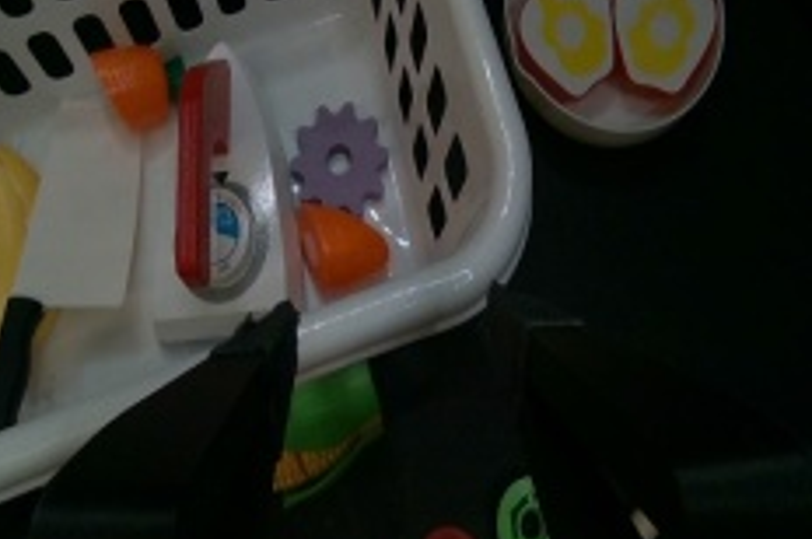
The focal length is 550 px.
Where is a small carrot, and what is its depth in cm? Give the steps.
Pixel: (134, 75)
Opposite edges: (107, 96), (166, 76)
Span in the image = √((166 − 107)² + (96 − 76)²) = 62 px
Actual span ≈ 3.2 cm
Depth = focal length × actual span ÷ span in the image = 550 × 3.2 ÷ 62 = 28.4 cm
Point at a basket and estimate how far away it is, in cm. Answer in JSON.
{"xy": [442, 54], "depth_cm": 22.3}
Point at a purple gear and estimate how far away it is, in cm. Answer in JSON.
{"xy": [344, 152], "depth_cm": 30.7}
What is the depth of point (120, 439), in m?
0.084
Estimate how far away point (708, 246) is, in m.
0.294
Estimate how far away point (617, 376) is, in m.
0.095
